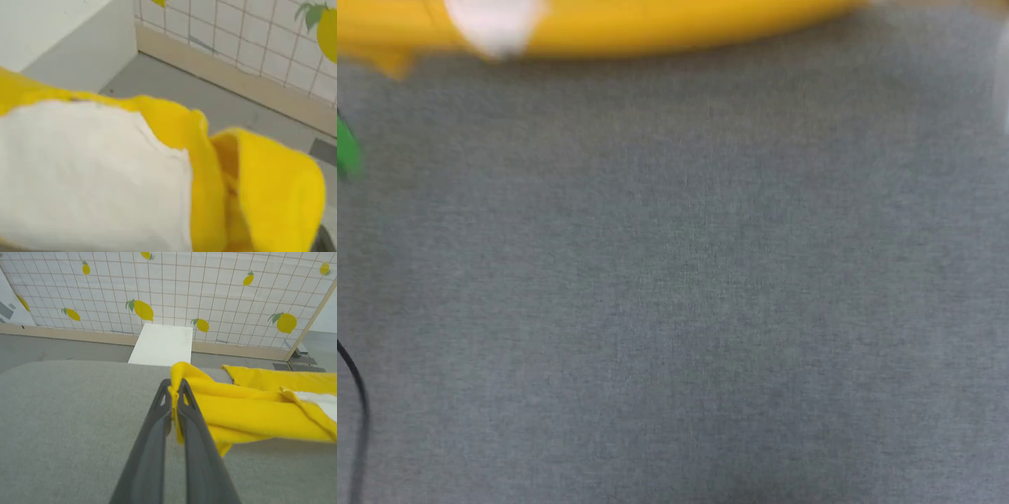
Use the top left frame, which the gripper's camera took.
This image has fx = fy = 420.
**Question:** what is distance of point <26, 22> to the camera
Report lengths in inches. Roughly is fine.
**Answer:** 29 in

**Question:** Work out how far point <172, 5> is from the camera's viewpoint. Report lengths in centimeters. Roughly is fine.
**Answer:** 79 cm

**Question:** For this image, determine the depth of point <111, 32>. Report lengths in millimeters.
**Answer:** 809 mm

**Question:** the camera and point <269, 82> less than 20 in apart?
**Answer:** No

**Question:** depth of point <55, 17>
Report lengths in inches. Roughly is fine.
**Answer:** 29 in

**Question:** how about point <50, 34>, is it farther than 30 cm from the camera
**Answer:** Yes

